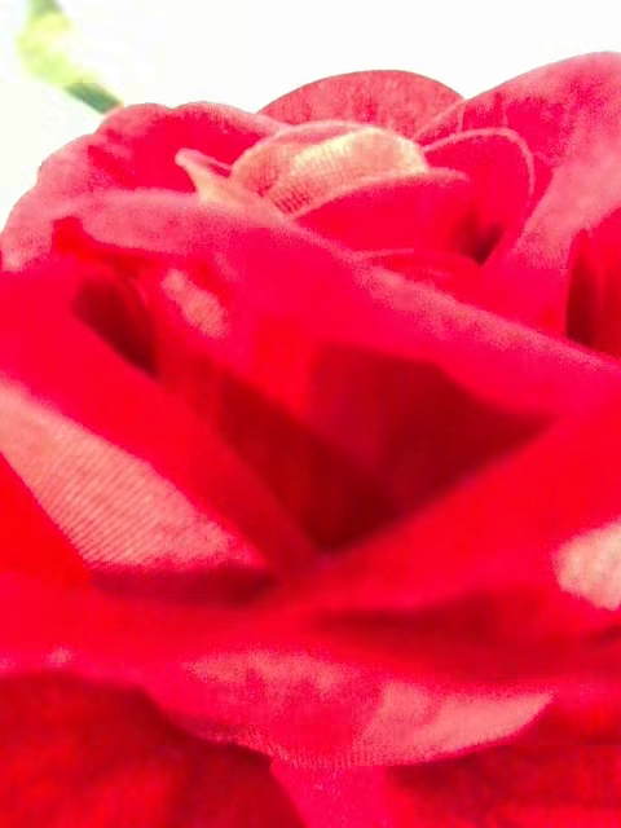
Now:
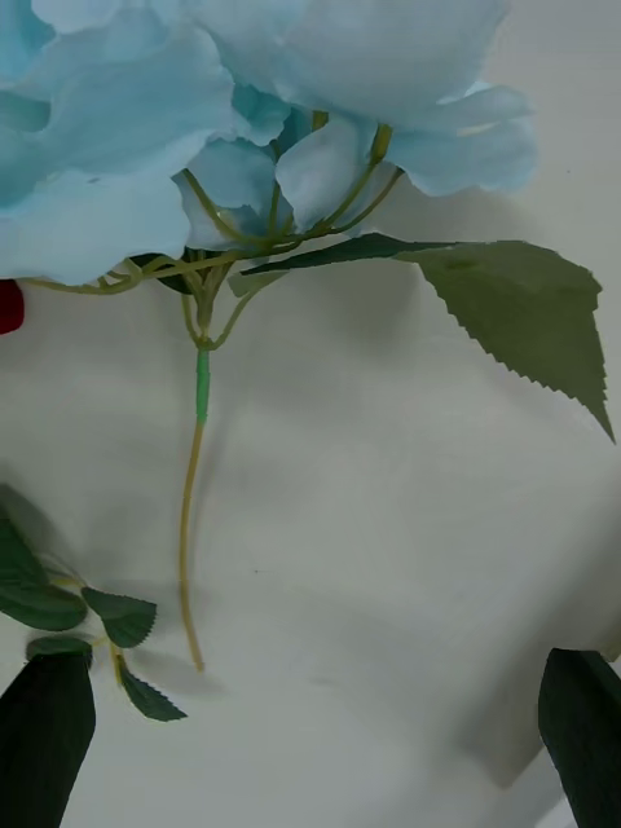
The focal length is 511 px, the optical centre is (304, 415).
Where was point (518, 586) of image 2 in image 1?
out of view
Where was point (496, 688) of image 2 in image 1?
out of view
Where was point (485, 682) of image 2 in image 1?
out of view
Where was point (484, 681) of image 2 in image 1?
out of view
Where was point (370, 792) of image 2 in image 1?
out of view
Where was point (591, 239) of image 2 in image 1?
out of view
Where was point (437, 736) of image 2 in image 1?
out of view
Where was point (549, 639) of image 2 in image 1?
out of view
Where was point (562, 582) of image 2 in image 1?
out of view
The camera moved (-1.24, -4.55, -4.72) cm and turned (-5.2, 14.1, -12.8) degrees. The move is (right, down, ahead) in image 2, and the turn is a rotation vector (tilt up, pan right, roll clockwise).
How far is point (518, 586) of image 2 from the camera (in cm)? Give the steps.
Same point in image 1: out of view, so can't triangulate
Estimated depth ≈ 21.5 cm
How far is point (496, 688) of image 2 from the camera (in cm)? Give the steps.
Same point in image 1: out of view, so can't triangulate
Estimated depth ≈ 23.9 cm
